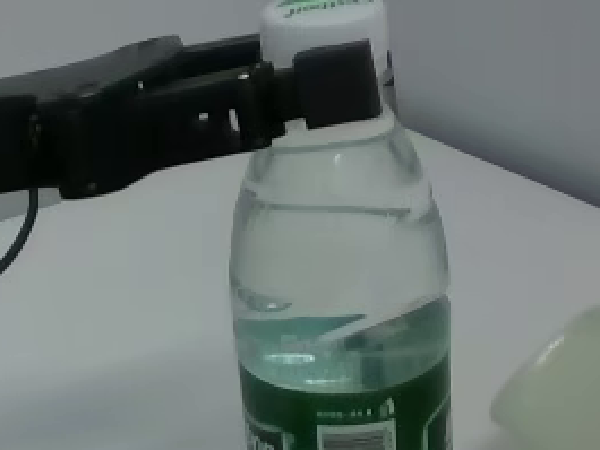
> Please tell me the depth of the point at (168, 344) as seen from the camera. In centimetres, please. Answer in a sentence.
The point at (168, 344) has a depth from the camera of 61.2 centimetres.
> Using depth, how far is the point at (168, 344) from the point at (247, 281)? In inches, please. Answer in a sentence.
The point at (247, 281) lies at a distance from the point at (168, 344) of about 9.8 inches.
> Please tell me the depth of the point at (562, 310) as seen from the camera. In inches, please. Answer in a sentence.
Looking through the camera, the point at (562, 310) is about 23.3 inches away.
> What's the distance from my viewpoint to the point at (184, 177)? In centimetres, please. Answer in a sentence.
The z-distance from the camera to the point at (184, 177) is 81.3 centimetres.
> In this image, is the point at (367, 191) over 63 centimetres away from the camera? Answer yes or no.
no
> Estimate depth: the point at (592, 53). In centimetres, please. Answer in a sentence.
In camera coordinates, the point at (592, 53) has a depth of 68.9 centimetres.
